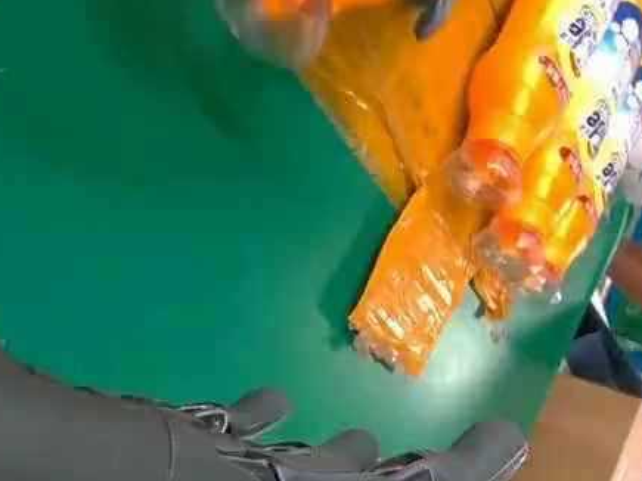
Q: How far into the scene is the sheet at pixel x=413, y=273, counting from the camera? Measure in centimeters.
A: Roughly 48.1 centimeters.
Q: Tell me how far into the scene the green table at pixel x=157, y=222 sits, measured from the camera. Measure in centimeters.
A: It's 33.9 centimeters away.
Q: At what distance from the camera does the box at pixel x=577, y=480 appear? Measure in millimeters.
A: Somewhere near 706 millimeters.
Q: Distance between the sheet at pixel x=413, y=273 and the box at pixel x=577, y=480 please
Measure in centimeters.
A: My estimate is 41.0 centimeters.
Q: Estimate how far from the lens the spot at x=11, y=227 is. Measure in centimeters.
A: 29.2 centimeters, roughly.
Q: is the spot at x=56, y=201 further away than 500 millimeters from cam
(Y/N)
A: N.
